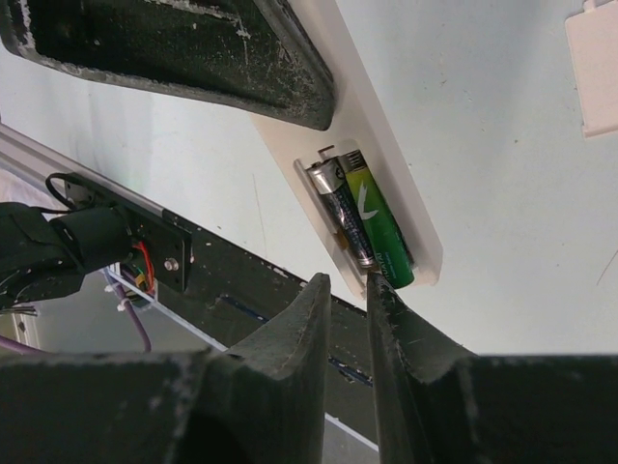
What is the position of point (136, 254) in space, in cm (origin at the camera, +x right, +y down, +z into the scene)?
(-18.4, 2.5, 46.7)

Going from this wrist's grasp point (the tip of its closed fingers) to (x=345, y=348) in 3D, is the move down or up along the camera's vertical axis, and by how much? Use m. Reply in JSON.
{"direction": "down", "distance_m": 0.081}

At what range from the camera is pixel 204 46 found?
113 millimetres

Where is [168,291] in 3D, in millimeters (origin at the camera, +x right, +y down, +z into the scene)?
(-152, 65, 469)

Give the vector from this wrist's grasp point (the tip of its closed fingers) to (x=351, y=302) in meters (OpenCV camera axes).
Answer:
(0.020, 0.039, 0.185)

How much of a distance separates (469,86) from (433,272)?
0.473 feet

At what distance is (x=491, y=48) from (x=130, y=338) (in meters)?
0.53

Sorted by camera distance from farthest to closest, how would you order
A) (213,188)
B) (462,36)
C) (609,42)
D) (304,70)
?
(213,188) > (462,36) > (609,42) > (304,70)

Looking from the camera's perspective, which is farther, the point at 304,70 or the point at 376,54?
the point at 376,54

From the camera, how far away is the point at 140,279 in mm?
489

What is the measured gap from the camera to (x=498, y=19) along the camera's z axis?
216 mm

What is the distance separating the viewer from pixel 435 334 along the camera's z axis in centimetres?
8.8

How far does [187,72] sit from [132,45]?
0.02 meters

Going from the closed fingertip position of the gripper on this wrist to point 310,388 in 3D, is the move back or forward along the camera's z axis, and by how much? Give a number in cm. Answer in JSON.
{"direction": "back", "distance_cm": 7.3}

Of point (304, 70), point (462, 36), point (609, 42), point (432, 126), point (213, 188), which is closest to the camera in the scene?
point (304, 70)

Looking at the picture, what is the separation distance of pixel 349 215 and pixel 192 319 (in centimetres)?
36.3

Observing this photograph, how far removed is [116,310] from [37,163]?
0.683 ft

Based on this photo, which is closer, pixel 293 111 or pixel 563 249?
pixel 293 111

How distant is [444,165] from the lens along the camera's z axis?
25.7cm

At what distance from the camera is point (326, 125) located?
118mm

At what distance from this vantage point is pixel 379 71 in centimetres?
26.3

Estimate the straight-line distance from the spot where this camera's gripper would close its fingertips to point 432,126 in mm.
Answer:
149

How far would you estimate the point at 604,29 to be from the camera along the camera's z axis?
7.47 inches

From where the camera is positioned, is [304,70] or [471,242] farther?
[471,242]

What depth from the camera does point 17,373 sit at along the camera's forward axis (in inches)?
1.42

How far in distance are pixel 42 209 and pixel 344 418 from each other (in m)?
0.35

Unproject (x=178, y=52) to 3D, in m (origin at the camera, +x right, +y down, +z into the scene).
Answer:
(-0.035, -0.048, 0.116)
